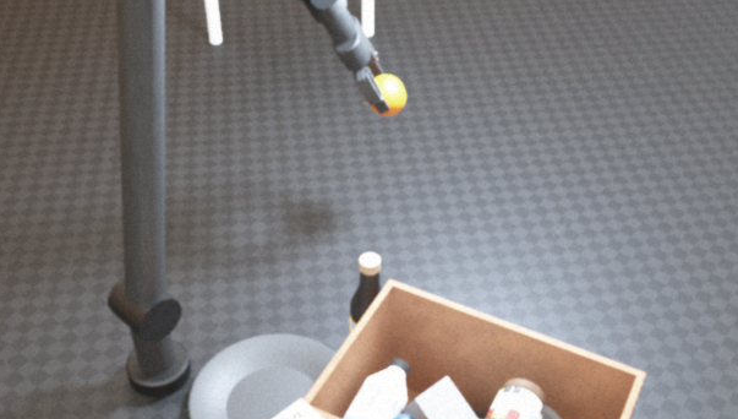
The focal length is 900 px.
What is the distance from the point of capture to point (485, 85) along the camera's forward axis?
2130 millimetres

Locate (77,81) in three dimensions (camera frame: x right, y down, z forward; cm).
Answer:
(-67.4, -29.5, 212.4)

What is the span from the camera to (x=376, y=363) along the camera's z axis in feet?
4.445

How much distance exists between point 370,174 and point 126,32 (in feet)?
2.735

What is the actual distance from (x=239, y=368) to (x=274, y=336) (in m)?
0.079

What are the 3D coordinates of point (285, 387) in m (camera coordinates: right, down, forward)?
(-0.132, 0.284, 1.437)

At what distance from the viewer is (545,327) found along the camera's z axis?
1.543 metres

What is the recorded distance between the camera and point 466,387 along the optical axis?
1367 millimetres

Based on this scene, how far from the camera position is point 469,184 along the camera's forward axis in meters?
1.844

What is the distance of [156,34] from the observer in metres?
1.108

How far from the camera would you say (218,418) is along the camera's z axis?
1.386 meters

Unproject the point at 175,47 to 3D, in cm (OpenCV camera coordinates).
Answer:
(-47.4, -39.8, 224.7)

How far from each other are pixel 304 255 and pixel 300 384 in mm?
305

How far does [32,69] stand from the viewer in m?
2.163

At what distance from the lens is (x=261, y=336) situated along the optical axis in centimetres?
149.4
